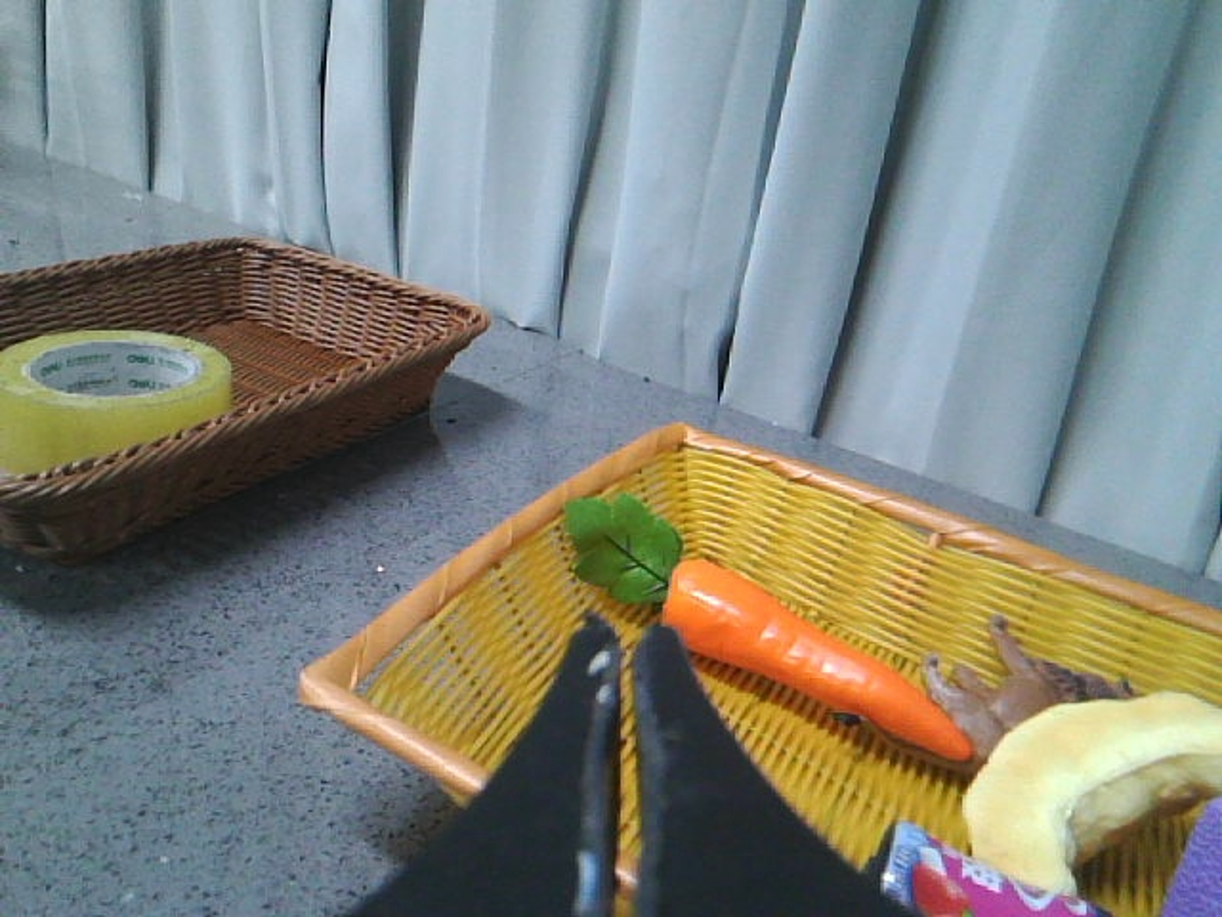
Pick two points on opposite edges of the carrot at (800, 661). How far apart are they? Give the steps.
Actual size ≈ 19.0 cm
Edge pixels: (566, 511), (955, 761)
Size in the image = √((955 - 566)² + (761 - 511)²) = 462 px
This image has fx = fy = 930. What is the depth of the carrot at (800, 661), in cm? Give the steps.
Distance = focal length · actual size / size in the image = 930 · 19.0 / 462 = 38.2 cm
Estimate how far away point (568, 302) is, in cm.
80.5
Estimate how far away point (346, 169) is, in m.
0.85
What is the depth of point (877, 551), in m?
0.47
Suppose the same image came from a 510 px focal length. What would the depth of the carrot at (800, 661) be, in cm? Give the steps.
Distance = focal length · actual size / size in the image = 510 · 19.0 / 462 = 21.0 cm
